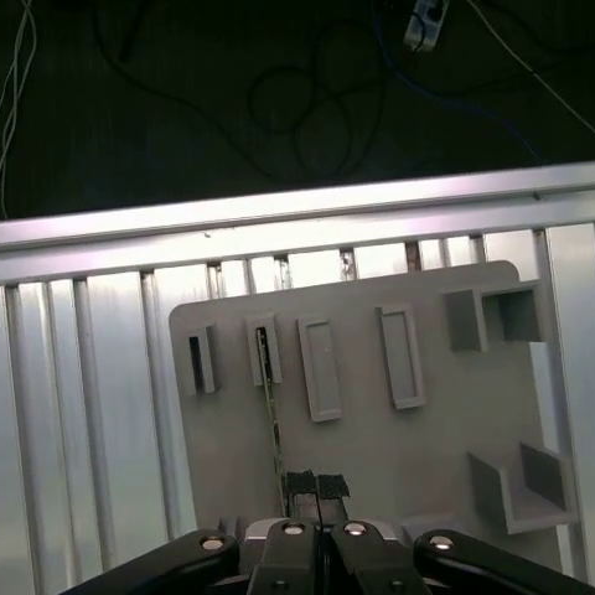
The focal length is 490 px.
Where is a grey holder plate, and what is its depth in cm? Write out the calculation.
Position in the image: (405, 396)
Edges: (189, 459), (537, 411)
Apparent size = sqrt((537 - 189)**2 + (459 - 411)**2) = 351 px
Actual size ~ 20.5 cm
Depth = focal length * actual size / apparent size = 490 * 20.5 / 351 = 28.6 cm
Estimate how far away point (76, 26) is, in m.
1.129
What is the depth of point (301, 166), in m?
1.138
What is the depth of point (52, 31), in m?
1.127
